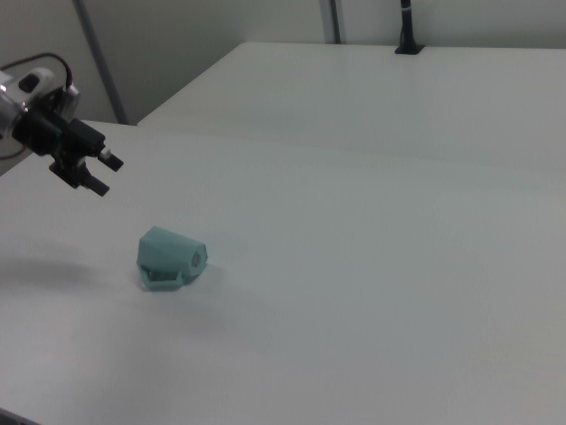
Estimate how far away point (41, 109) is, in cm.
100.1
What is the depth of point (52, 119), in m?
1.002
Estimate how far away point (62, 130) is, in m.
1.001
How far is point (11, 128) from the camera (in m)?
0.988
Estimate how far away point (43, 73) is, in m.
0.982
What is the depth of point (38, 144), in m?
0.993
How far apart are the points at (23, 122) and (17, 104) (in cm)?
3.1
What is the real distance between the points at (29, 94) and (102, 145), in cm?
13.9
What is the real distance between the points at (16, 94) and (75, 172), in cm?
15.9
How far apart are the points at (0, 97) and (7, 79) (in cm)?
4.0
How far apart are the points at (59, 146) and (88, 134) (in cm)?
6.6
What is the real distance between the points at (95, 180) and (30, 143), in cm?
12.7
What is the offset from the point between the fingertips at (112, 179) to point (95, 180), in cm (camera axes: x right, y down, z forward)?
-4.1, 0.1, 3.1
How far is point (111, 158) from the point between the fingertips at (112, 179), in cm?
5.9
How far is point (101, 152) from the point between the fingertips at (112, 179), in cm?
6.7
